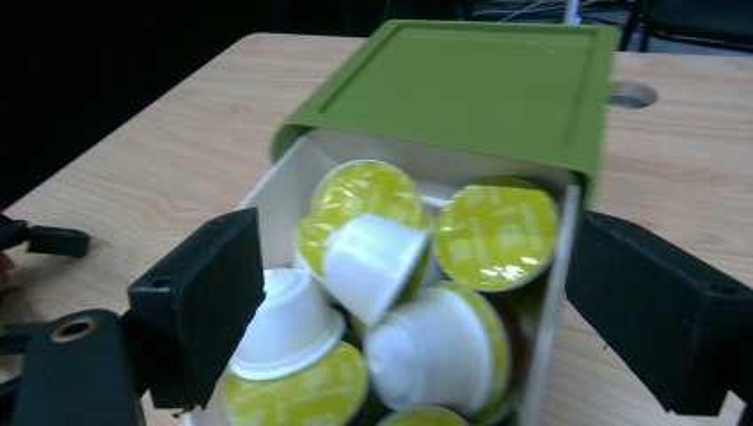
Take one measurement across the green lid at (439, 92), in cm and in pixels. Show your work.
Real span ≈ 13.4 cm
Edges: (328, 79), (602, 112)
Span in the image = √((602 − 328)² + (112 − 79)²) = 276 px
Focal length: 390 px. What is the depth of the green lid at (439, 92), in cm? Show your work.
Distance from the camera = focal length × real span ÷ span in the image = 390 × 13.4 ÷ 276 = 18.9 cm
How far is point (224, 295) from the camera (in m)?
0.071
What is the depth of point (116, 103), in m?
0.983
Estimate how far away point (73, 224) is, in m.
0.372
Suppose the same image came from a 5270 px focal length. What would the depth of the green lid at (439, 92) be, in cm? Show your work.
Distance from the camera = focal length × real span ÷ span in the image = 5270 × 13.4 ÷ 276 = 255.9 cm
